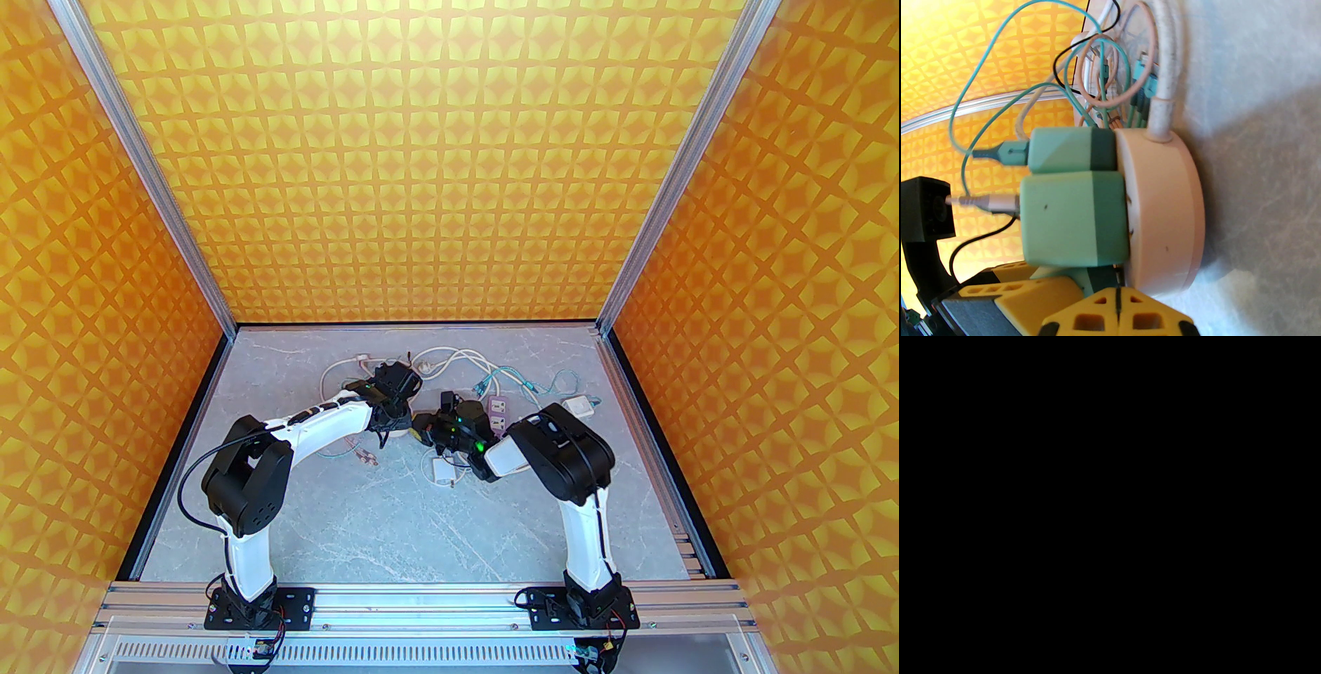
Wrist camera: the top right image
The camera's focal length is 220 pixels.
<question>The round pink socket near (1163,210): how wide?</question>
<answer>3.1 centimetres</answer>
<question>Tell me the distance from the camera to the round pink socket near (1163,210).</question>
<answer>8.0 centimetres</answer>
